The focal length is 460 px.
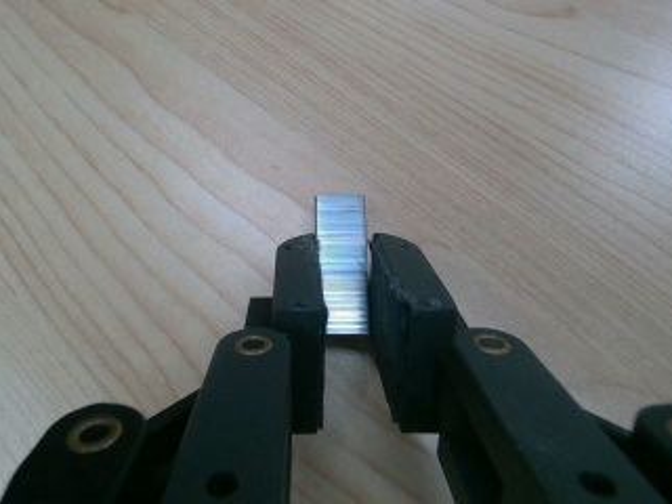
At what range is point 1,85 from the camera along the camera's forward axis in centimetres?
14.4

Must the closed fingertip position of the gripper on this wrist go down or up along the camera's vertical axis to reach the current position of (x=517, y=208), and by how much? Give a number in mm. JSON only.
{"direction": "up", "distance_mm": 20}

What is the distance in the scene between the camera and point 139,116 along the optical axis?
137 millimetres

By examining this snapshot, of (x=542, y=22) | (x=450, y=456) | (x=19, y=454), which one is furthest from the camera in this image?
(x=542, y=22)

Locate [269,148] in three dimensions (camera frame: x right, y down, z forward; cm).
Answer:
(-1.9, -3.0, 13.1)

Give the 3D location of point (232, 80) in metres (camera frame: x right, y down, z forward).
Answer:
(-0.033, -0.054, 0.142)

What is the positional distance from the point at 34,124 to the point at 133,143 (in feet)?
0.11

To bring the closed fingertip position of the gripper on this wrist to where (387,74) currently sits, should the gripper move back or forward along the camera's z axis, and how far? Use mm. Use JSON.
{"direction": "forward", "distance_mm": 29}

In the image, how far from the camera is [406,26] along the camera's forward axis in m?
0.15

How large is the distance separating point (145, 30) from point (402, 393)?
14.6 cm

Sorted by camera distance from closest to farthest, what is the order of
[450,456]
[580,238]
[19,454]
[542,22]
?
[450,456], [19,454], [580,238], [542,22]

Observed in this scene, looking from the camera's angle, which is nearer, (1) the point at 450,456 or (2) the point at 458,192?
(1) the point at 450,456

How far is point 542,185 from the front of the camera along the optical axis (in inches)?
4.90

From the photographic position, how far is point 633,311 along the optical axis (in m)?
0.11

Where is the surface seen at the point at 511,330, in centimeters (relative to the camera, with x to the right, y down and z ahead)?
(4.1, 1.8, 10.9)

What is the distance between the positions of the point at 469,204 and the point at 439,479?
0.07 m

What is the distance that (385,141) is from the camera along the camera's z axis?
0.13m

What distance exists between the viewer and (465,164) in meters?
0.13

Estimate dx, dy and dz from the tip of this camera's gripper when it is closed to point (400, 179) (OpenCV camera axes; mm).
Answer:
(16, -28, 14)

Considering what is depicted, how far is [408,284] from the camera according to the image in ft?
0.26

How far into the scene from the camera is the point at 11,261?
0.385 ft

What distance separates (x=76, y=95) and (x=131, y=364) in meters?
0.09

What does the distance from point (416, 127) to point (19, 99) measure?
0.416 feet

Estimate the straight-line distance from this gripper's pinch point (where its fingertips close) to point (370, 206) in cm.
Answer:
2.4

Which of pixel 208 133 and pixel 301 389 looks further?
pixel 208 133

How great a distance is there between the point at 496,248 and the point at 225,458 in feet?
0.29
